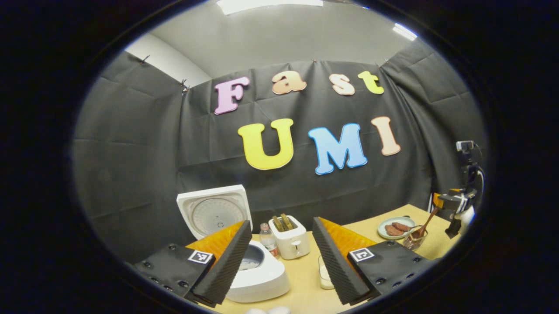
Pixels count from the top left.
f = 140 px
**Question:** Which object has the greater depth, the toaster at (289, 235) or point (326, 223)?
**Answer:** The toaster at (289, 235).

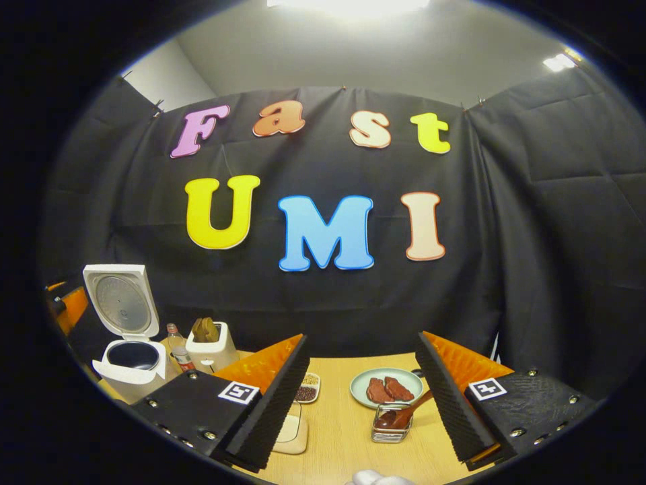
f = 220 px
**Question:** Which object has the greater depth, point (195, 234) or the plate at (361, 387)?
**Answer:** Point (195, 234).

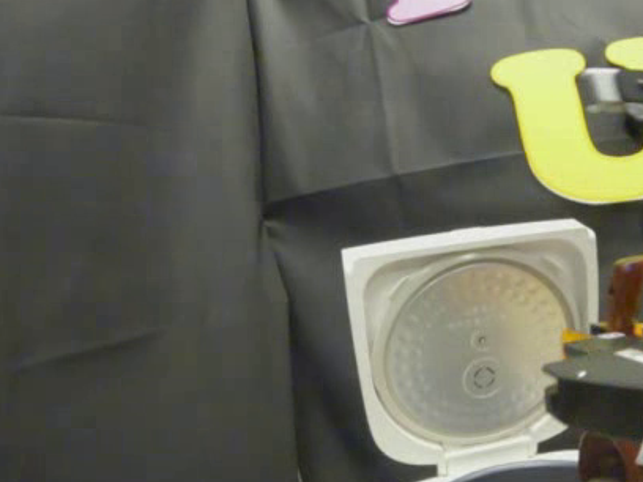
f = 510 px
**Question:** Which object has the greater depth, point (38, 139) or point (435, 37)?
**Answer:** Point (435, 37).

